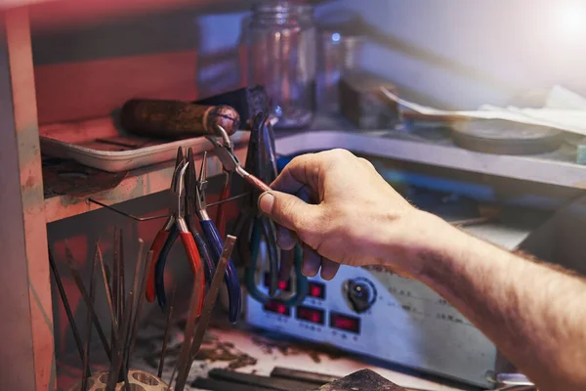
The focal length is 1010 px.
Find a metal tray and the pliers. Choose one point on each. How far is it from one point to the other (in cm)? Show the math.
Metal tray: at (113, 145), depth: about 93.6 cm
Pliers: at (262, 223), depth: about 95.1 cm
Offset in the image plane: about 15.5 cm
Depth offset = 95.1 - 93.6 = 1.5 cm
Total distance = sqrt(offset in the image plane^2 + depth offset^2) = sqrt(15.5^2 + 1.5^2) = 15.6 cm
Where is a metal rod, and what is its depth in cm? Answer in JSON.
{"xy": [160, 216], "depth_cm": 83.1}
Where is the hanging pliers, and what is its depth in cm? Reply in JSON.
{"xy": [217, 244], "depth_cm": 83.6}
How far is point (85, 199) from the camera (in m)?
0.838
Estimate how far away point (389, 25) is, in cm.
121.6
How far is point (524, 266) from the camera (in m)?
0.759
